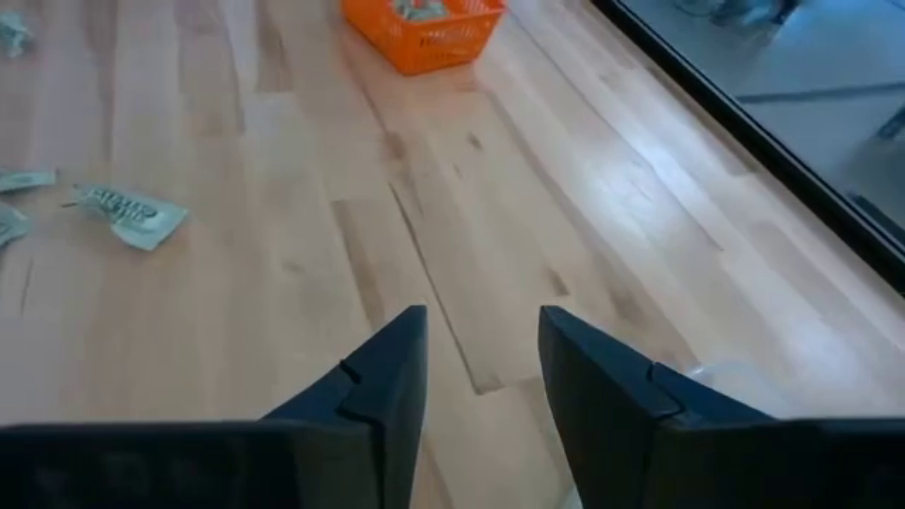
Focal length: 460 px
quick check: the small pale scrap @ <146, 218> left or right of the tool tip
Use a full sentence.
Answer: In the photo, the small pale scrap @ <146, 218> is found to the left of the gripper.
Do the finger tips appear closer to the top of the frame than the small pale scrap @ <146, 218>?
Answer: No.
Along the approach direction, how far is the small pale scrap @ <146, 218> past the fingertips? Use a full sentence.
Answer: Looking down the gripper's axis, the fingertips are behind the small pale scrap @ <146, 218> by 167 mm.
